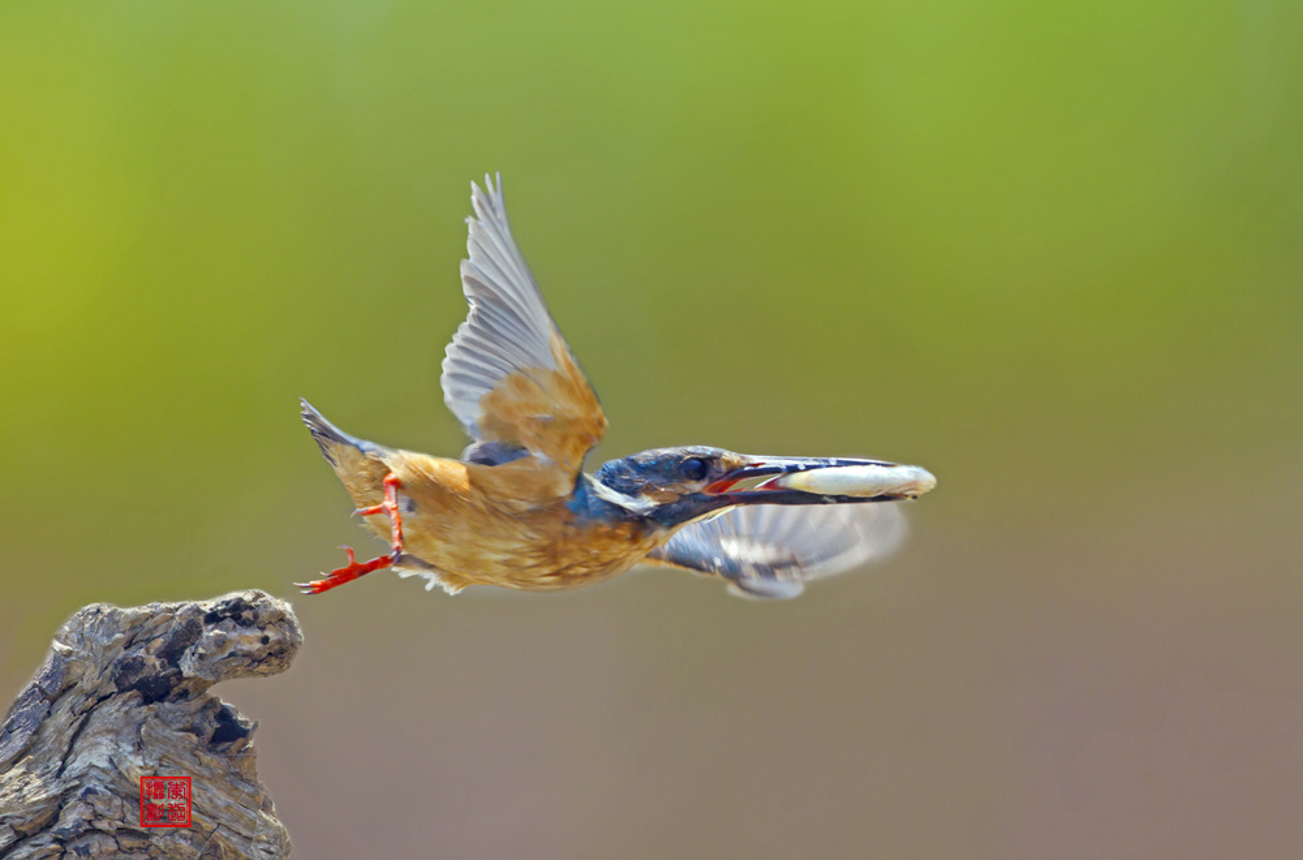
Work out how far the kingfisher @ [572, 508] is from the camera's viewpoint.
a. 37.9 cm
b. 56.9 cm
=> a
